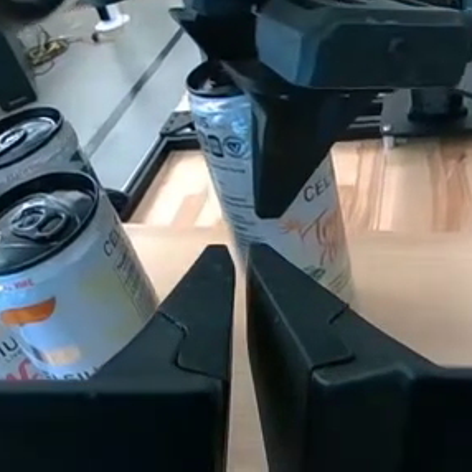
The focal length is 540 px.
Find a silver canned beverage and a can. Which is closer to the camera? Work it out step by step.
Silver canned beverage: at (25, 147), depth ~ 24.1 cm
Can: at (58, 276), depth ~ 17.3 cm
Comparison: 17.3 < 24.1
Closer: can
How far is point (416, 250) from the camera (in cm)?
32.3
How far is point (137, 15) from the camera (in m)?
4.34
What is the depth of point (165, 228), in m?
0.42
